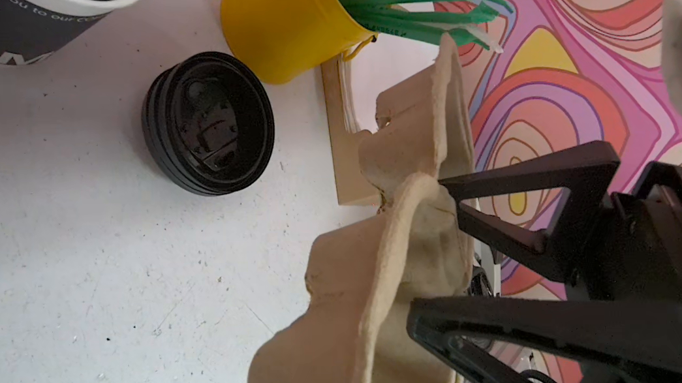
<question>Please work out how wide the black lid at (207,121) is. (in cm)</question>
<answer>9.3 cm</answer>
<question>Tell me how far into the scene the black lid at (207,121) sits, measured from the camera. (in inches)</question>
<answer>12.2 in</answer>
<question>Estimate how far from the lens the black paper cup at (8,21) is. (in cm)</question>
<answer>19.4 cm</answer>
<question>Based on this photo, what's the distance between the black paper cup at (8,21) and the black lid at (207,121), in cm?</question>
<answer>12.9 cm</answer>
